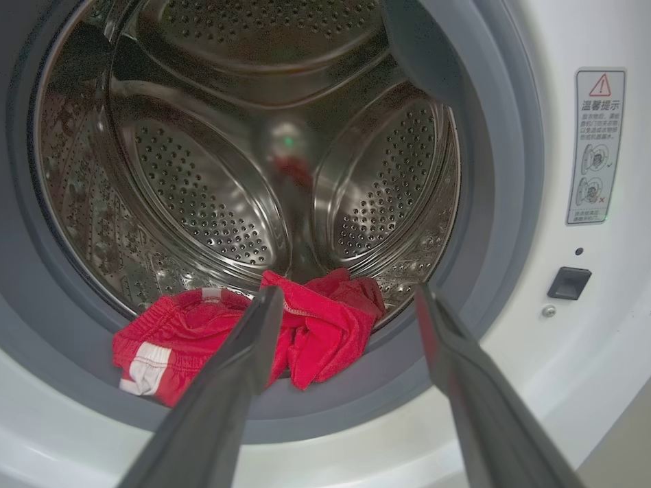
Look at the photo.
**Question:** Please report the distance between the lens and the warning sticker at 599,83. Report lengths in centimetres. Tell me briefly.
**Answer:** Approximately 15.0 cm.

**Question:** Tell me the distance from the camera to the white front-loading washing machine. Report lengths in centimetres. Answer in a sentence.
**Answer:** It's roughly 17.5 cm from the lens.

